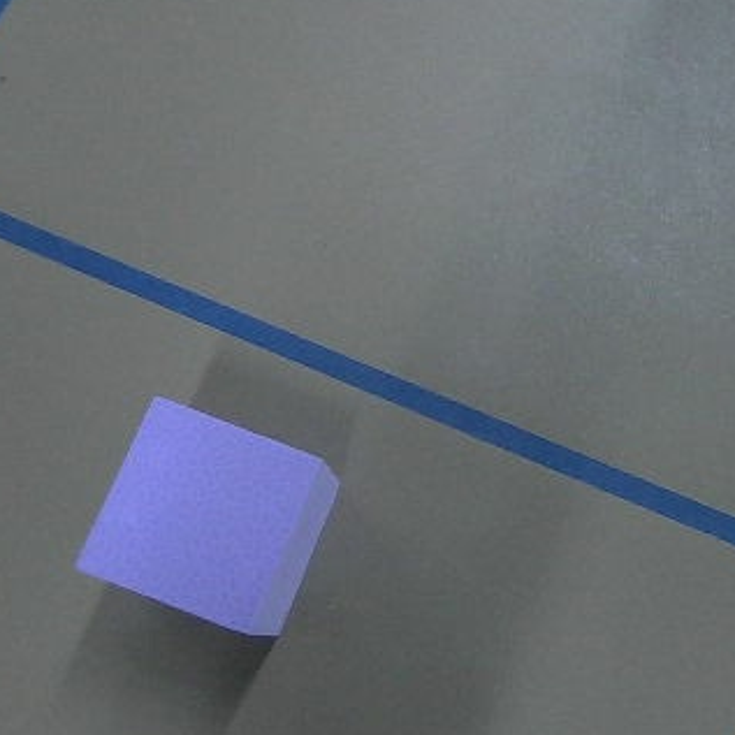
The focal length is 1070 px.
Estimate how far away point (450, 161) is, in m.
0.443
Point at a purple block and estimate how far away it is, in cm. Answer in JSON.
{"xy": [205, 518], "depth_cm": 34.6}
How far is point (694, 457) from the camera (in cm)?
41.7
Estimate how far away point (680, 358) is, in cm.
42.7
